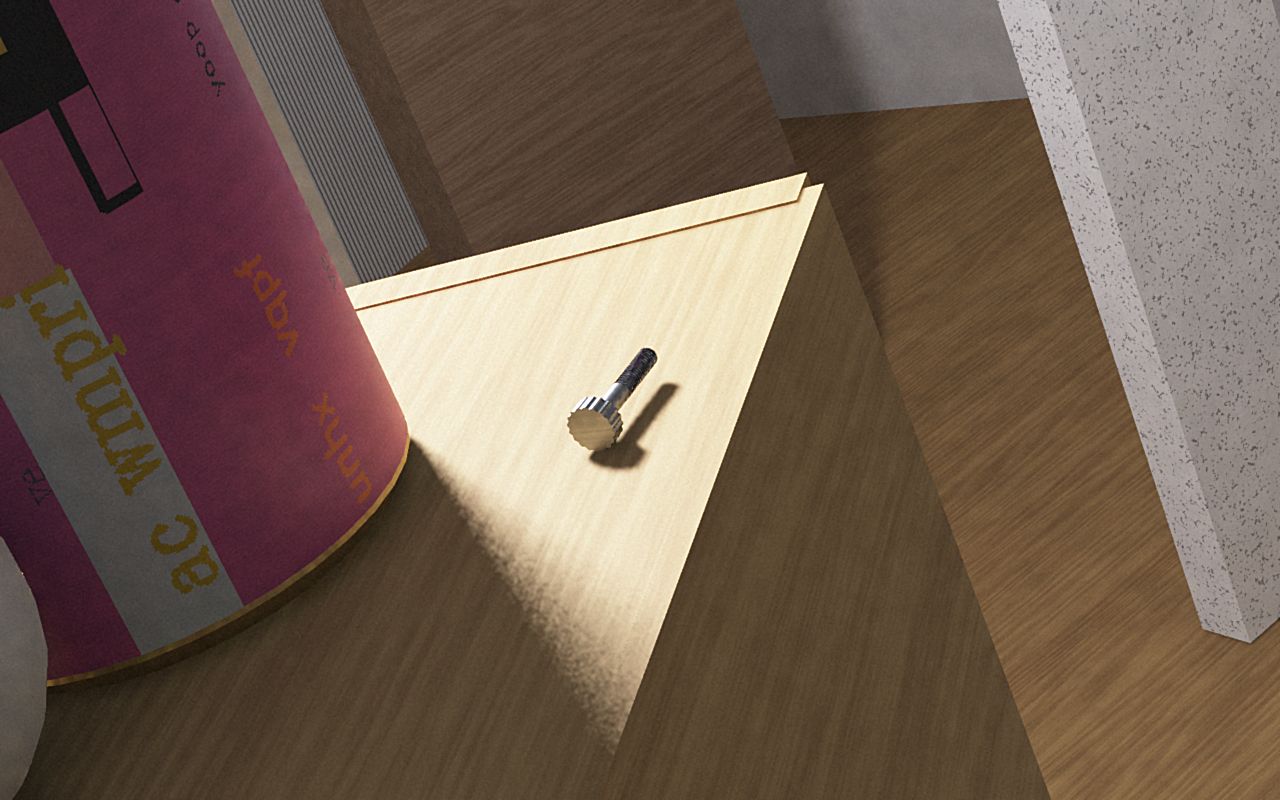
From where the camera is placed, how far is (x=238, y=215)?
0.335 m

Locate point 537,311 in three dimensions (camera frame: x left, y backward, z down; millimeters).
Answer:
(16, -405, -14)

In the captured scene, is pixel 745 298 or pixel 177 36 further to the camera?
pixel 745 298

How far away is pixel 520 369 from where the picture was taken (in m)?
0.388

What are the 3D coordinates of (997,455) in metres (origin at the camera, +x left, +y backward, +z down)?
(-0.436, -3.175, 0.068)

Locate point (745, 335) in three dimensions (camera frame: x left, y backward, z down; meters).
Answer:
(-0.015, -0.369, -0.009)

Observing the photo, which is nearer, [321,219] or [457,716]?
[457,716]

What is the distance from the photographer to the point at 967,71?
4164mm

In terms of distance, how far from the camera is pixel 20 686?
0.305m

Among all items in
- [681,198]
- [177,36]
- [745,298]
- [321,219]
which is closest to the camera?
[177,36]

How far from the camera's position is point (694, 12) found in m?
3.124

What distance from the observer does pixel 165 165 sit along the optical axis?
0.325 metres

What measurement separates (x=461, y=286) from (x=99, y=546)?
108 mm

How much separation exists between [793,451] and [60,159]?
0.111 meters

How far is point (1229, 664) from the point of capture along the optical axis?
2635 millimetres

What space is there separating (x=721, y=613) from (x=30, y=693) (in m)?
0.085

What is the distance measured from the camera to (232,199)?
0.335 m

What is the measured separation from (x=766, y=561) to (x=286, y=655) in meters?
0.064

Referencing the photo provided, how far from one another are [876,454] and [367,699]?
0.114m

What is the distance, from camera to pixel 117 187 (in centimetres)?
32.1

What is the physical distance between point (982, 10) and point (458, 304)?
12.309ft

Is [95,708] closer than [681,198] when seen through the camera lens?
Yes

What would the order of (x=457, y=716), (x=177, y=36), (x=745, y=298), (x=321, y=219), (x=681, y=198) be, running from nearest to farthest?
(x=457, y=716)
(x=177, y=36)
(x=745, y=298)
(x=321, y=219)
(x=681, y=198)
